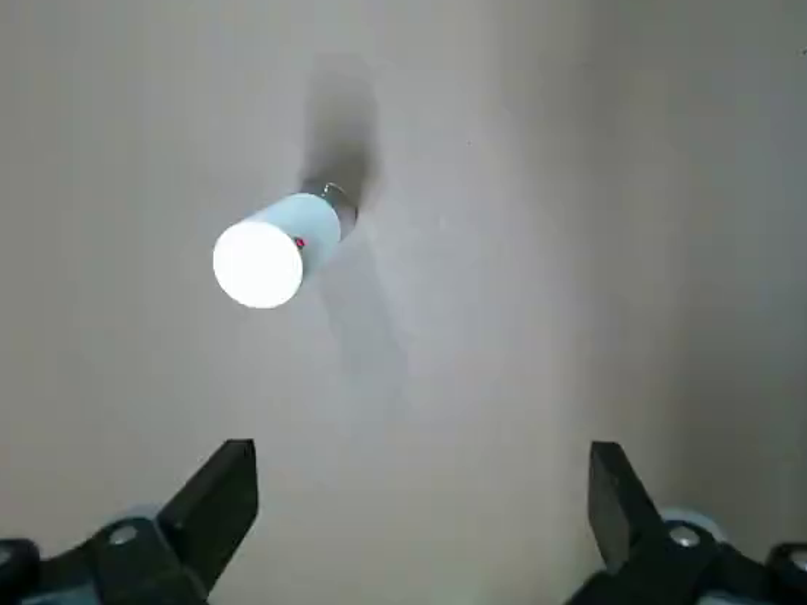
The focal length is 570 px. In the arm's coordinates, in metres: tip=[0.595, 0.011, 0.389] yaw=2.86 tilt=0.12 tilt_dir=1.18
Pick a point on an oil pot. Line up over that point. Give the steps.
Oil pot: pixel (277, 250)
Going straight down, the gripper lands at: (461, 218)
Error right in the image ≈ -0.113 m
Error up in the image ≈ 0.008 m, after correcting for the viewing angle (in raw pixels, the point is below the landing spot)
Image right, in the arm's axes = (cos(yaw), sin(yaw)) = (cos(2.86), sin(2.86)) = (-0.961, 0.278)
Image up, in the arm's axes = (-sin(yaw), cos(yaw)) = (-0.278, -0.961)
Move = error right * image right + error up * image up = -0.113 * (-0.961, 0.278) + 0.008 * (-0.278, -0.961) = (0.106, -0.039) m
Goal = tip + move = (0.595, 0.011) + (0.106, -0.039) = (0.701, -0.028) m
Distance to move = sqrt(0.106^2 + (-0.039)^2) = 0.113 m
Lined up before the move (within 0.02 m)? 0.113 >= 0.02, so no
